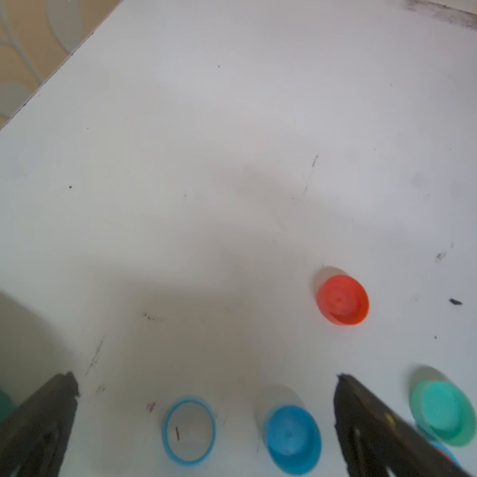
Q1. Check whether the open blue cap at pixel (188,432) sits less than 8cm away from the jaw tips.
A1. Yes.

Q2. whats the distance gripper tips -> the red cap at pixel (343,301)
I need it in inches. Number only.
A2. 4.1

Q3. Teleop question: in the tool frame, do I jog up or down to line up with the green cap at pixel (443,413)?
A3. down

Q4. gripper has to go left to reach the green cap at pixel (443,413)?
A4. No.

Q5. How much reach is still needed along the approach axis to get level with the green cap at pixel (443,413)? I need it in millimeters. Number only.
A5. 21

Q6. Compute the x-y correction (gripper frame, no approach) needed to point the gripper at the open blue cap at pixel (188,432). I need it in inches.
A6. left by 0.3 / down by 1.9

